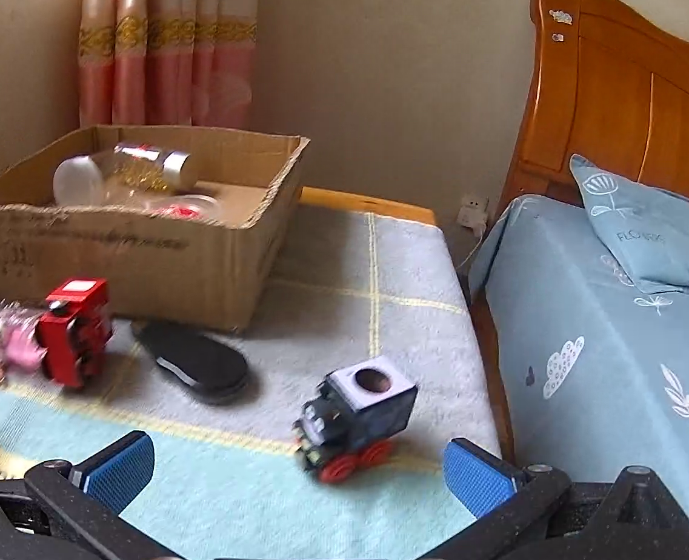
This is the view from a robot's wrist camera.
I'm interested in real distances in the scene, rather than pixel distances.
Straight-line distance, point <9, 97> to point <574, 193>? A rough figure will do. -> 1.23 m.
Straight-line distance, point <36, 270> to point <42, 402>? A rough figure will do. -> 0.10 m.
Straight-line distance, point <334, 252> to point <620, 68>? A rough figure will do. -> 1.11 m.
Camera-to-point <574, 193> range? A rough figure will do. -> 1.08 m.
How far away does point <655, 356> sit from the point where this was shot? A rough figure will do. -> 0.56 m.
